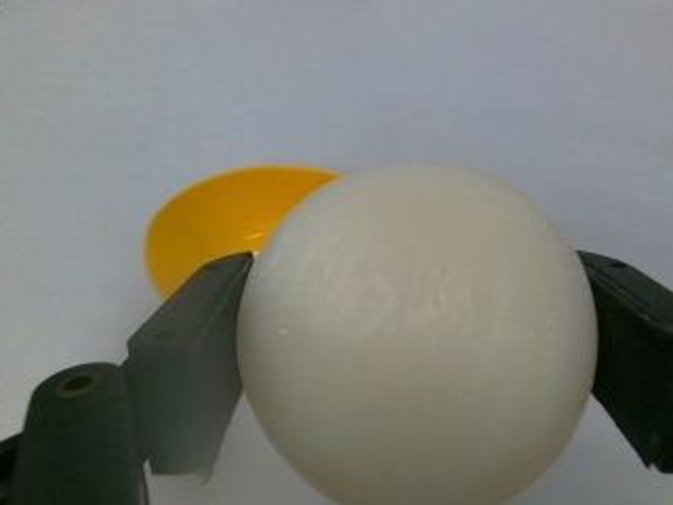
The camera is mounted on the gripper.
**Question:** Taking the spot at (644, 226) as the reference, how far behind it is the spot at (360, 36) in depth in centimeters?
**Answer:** 9.4 cm

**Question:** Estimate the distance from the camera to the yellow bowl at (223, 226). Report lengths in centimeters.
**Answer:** 19.7 cm

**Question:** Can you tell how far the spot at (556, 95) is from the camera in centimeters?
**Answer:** 23.7 cm

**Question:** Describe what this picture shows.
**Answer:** A dark gripper holds a large off-white, rounded object in front of a yellow bowl-like object on a plain pale surface.

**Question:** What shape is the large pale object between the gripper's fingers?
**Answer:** It is round, like a ball.

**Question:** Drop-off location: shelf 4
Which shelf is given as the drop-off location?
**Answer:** The drop-off location is shelf 4.

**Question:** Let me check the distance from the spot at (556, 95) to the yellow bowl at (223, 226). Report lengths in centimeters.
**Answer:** 18.5 cm

